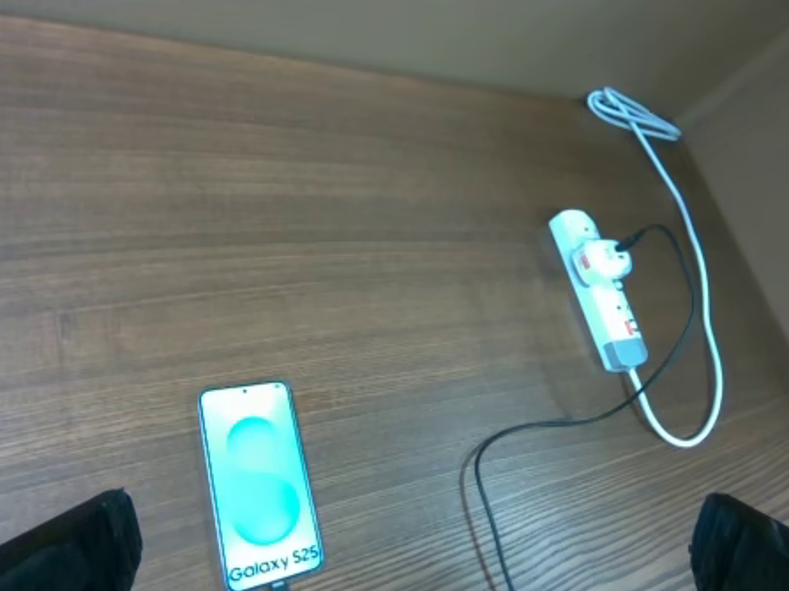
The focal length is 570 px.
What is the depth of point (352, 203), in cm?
57.8
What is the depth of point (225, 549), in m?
0.394
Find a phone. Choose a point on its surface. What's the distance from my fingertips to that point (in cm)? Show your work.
Where the fingertips would meet: at (419, 521), depth ≈ 9.5 cm
Phone: at (269, 537), depth ≈ 41.0 cm
Ahead = object depth - fingertip depth = 41.0 - 9.5 = 31.5 cm
Right of the fingertips ≈ -11.1 cm
Down from the fingertips ≈ 12.3 cm
Distance = sqrt(ahead^2 + right^2 + down^2) = sqrt(31.5^2 + (-11.1)^2 + 12.3^2) = 35.6 cm
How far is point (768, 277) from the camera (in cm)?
90.2
